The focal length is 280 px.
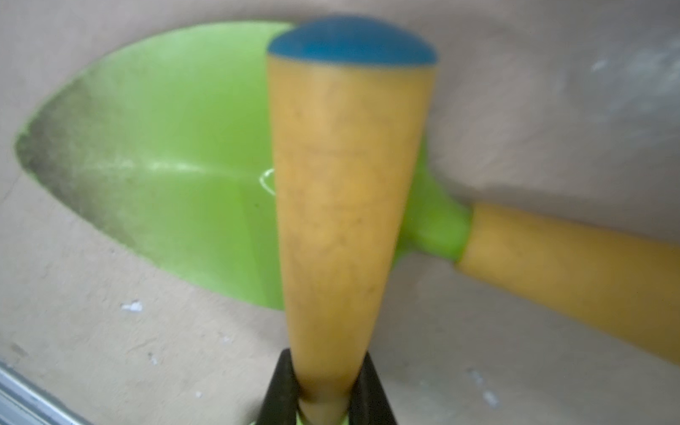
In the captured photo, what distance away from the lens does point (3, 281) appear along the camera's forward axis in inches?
4.44

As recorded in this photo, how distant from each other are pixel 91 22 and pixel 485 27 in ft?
0.323

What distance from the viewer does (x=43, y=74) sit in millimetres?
78

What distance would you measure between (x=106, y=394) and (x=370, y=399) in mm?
133

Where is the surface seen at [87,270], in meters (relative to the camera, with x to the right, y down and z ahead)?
(-0.097, 0.021, 0.103)

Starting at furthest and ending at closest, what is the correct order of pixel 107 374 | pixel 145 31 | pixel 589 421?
pixel 107 374, pixel 589 421, pixel 145 31

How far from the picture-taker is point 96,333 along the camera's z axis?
11.4 cm

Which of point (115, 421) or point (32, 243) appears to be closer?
point (32, 243)

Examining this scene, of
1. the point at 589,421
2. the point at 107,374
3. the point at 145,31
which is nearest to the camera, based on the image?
the point at 145,31

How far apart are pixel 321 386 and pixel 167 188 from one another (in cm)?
6.6

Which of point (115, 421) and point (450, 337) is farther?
point (115, 421)

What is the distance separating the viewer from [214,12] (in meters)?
0.067

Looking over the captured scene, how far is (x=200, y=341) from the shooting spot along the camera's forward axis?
10.6 cm

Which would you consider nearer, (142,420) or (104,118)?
(104,118)

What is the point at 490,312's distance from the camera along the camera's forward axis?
0.277ft

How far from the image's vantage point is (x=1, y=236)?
0.104 m

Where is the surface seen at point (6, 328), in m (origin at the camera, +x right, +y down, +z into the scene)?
(-0.154, 0.050, 0.122)

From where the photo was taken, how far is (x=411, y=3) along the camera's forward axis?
2.45 inches

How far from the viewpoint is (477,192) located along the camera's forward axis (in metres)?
0.073

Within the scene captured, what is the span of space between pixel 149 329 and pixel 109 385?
1.81 inches

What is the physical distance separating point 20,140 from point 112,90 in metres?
0.046

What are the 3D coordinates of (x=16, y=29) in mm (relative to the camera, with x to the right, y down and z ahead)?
(-93, -49, 75)

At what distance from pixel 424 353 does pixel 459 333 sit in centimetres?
1.3
